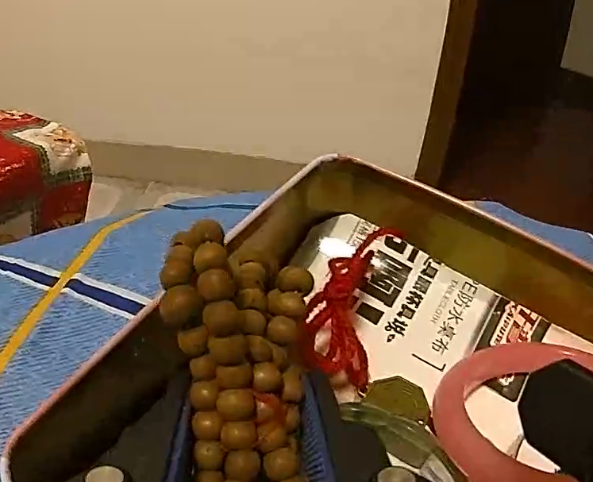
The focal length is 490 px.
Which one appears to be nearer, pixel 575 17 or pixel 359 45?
pixel 359 45

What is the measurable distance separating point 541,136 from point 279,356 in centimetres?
213.1

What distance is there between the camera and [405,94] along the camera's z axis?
112.5 centimetres

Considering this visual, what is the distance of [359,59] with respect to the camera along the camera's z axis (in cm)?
108.3

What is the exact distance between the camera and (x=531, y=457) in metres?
0.13

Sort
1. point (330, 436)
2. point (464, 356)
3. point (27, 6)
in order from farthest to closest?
1. point (27, 6)
2. point (464, 356)
3. point (330, 436)

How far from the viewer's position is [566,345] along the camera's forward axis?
0.16m

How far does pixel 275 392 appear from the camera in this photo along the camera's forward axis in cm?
10.5

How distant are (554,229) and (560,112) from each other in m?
2.43

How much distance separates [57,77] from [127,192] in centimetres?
38.5

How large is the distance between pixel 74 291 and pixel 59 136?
0.929 feet

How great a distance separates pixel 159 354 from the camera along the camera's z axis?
12.4 centimetres

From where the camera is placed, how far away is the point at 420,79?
109.6 cm

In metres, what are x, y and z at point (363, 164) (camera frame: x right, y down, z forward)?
(0.023, -0.027, 0.169)

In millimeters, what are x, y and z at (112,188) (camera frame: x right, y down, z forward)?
(-522, -153, 1321)

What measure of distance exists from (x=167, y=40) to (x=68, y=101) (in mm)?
348

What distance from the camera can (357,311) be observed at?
0.570 feet

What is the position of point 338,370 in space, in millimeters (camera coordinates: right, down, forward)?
(14, 41, 151)

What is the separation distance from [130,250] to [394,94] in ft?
3.45

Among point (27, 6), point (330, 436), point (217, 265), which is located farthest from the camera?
point (27, 6)

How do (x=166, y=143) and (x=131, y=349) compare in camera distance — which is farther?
(x=166, y=143)

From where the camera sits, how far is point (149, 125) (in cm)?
123.8

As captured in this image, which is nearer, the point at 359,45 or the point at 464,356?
the point at 464,356
